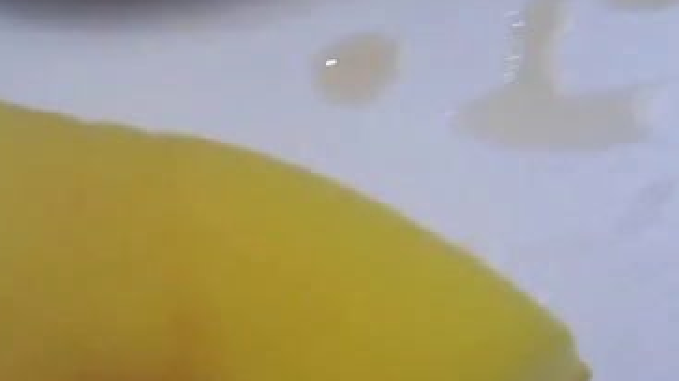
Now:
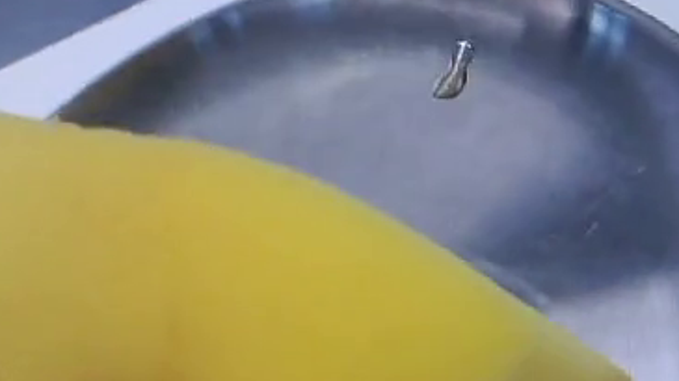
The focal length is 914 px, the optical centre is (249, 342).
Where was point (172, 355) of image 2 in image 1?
moved
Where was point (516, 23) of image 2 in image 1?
out of view
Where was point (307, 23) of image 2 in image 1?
out of view
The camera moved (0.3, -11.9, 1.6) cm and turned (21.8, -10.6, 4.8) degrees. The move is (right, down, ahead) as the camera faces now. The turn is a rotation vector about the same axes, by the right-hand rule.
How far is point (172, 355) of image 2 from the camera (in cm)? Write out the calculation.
Same point in image 1: it moved, so can't triangulate
Depth: about 12.3 cm
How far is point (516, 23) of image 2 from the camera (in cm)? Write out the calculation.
Same point in image 1: out of view, so can't triangulate
Depth: about 24.1 cm
